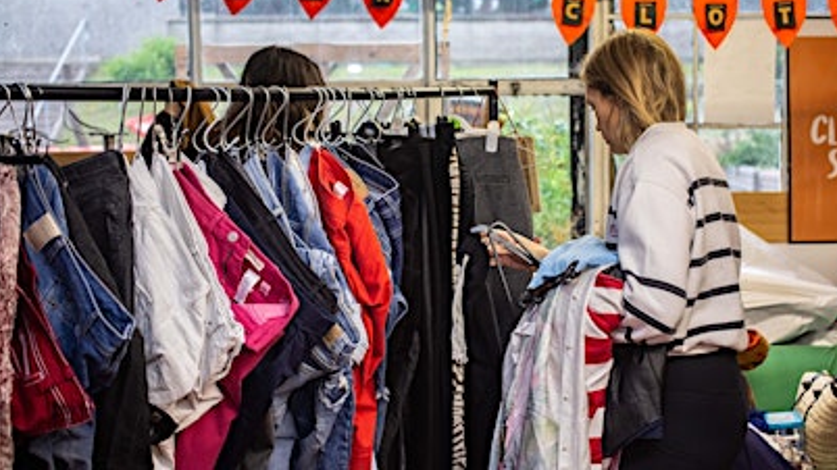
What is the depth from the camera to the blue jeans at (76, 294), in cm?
227.0
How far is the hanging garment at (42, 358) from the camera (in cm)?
223.4
